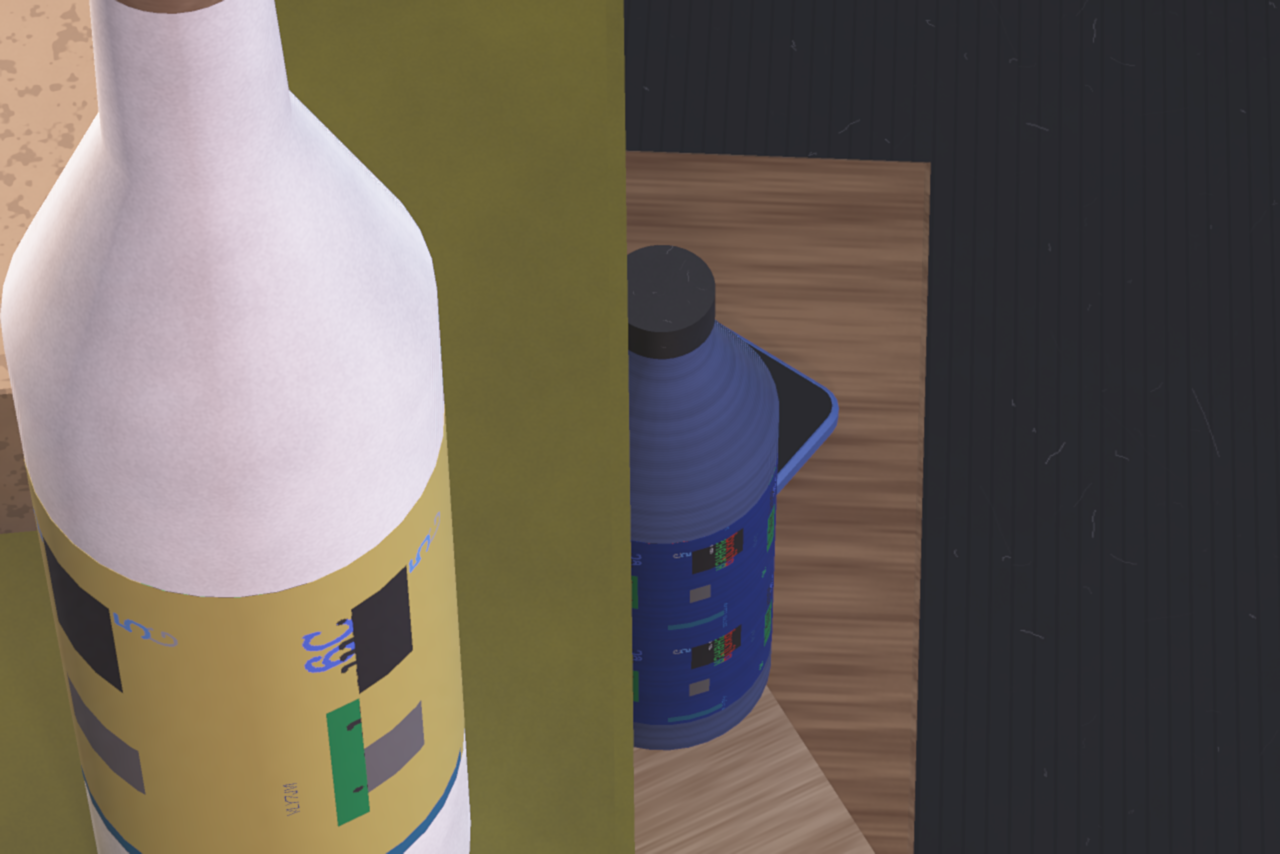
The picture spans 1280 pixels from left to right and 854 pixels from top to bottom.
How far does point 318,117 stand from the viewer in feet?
3.756

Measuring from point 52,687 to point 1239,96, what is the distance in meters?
1.681

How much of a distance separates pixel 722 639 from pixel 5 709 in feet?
1.562

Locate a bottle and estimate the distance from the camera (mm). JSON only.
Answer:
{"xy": [696, 506], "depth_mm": 1442}

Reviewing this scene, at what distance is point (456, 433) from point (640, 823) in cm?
45.7

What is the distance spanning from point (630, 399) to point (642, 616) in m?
0.089

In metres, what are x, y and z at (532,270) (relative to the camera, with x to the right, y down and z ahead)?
(-0.024, -0.034, 1.121)

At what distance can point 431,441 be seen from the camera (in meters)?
0.902

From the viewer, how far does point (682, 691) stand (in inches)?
59.95

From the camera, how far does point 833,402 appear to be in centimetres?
161.5

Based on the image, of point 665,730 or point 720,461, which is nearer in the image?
point 720,461

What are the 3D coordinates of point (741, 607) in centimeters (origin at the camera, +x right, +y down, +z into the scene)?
(3.0, 5.3, 150.0)

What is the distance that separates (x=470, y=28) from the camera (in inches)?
45.64

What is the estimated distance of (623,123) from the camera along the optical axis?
3.752 feet

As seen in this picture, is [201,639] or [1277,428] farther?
[1277,428]

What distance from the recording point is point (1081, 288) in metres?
2.597

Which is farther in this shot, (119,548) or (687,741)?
(687,741)

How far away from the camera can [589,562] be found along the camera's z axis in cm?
107.7
